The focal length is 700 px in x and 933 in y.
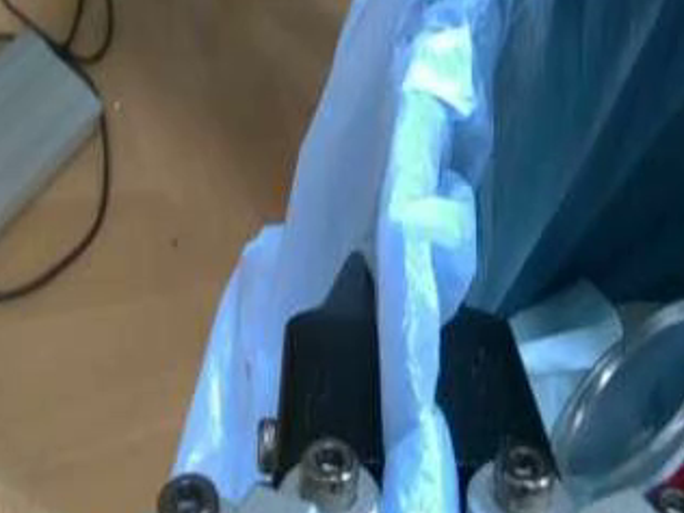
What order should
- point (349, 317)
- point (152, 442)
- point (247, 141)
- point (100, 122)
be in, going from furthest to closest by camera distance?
point (247, 141) > point (100, 122) > point (152, 442) > point (349, 317)

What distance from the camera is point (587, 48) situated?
0.17 metres

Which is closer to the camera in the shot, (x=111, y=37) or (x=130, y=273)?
(x=130, y=273)

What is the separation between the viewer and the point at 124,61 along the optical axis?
1.10 meters

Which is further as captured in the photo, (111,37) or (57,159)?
(111,37)

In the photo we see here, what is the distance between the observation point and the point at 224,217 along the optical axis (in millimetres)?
1078

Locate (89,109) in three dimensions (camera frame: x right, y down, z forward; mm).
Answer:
(-355, -155, 989)

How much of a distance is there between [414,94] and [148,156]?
991 millimetres

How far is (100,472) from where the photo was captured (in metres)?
0.84

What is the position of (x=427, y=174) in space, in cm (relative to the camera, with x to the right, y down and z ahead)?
(1.4, -1.0, 11.1)

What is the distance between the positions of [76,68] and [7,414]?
16.86 inches

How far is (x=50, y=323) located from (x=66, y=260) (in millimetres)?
74

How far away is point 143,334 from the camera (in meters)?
0.94

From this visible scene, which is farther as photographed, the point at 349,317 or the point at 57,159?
the point at 57,159

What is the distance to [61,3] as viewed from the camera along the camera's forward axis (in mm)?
1093

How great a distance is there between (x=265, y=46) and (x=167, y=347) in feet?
1.67

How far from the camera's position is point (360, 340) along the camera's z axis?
117 millimetres

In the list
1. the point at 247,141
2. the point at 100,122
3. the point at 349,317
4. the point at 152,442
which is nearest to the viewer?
the point at 349,317

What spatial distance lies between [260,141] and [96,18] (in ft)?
0.97

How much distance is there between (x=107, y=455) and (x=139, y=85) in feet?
1.51

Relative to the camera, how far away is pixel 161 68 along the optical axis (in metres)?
1.14

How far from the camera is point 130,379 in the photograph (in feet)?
2.96

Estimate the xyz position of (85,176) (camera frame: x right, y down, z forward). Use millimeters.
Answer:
(-362, -84, 990)
